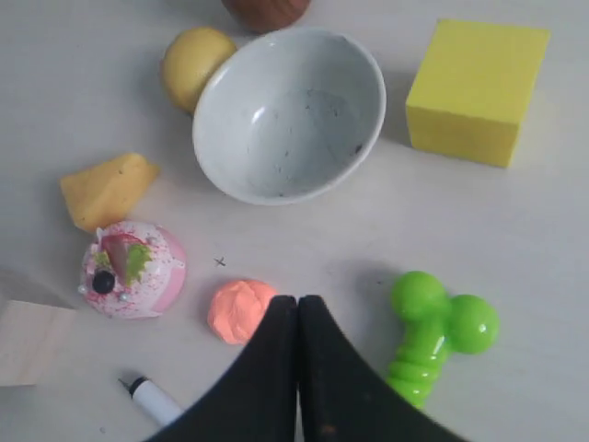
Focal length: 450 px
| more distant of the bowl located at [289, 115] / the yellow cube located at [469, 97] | bowl |
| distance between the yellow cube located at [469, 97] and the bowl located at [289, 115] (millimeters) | 130 |
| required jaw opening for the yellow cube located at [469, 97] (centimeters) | 6 |
